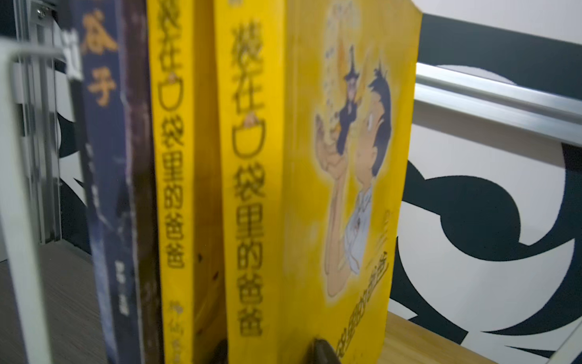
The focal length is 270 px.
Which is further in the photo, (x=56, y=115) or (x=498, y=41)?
(x=56, y=115)

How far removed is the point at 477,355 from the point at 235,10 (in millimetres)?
312

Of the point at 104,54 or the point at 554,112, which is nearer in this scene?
the point at 104,54

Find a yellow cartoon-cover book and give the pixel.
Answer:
(341, 165)

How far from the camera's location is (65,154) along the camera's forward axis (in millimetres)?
466

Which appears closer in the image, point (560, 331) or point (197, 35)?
point (197, 35)

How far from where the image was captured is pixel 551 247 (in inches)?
11.49

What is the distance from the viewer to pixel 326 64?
0.075 meters

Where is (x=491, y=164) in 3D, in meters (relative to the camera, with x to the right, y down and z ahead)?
(0.205, -0.016, 0.292)

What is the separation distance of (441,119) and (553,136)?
85 millimetres

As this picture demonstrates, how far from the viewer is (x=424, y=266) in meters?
0.331

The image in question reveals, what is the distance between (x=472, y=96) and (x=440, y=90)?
0.027 meters

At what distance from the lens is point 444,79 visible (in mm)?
258

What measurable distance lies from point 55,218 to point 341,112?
25.37 inches

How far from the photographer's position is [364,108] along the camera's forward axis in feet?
0.354

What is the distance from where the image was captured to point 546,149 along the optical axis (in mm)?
276

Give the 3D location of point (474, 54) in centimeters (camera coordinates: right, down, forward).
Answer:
(17.3, -11.2, 27.5)

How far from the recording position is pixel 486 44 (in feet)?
0.888
